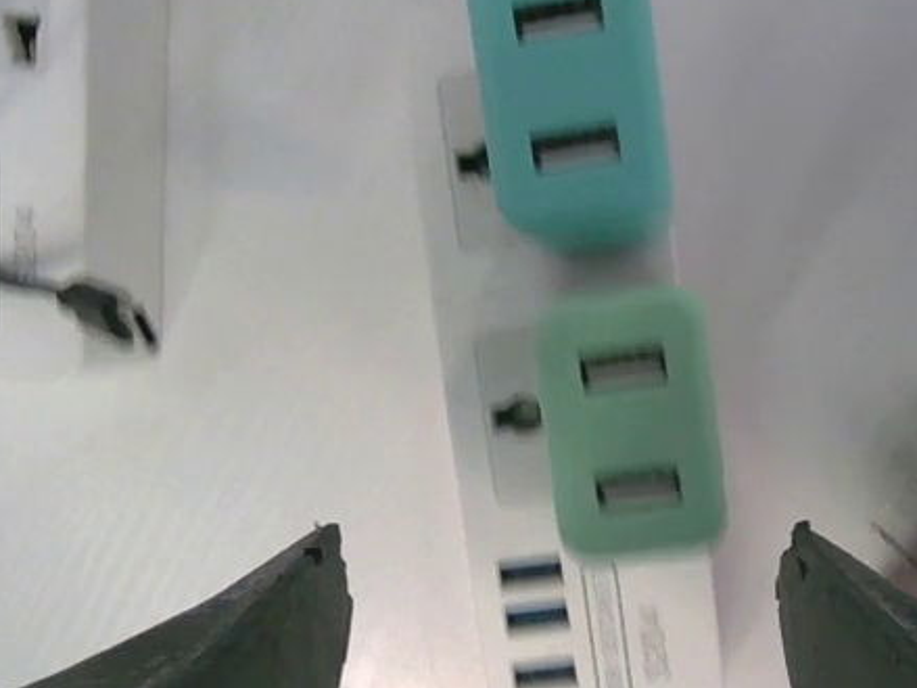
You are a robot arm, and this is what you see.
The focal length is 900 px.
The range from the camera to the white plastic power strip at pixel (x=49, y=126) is 6.8 in.
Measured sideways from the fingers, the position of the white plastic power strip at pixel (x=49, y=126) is 4.0 in to the left.
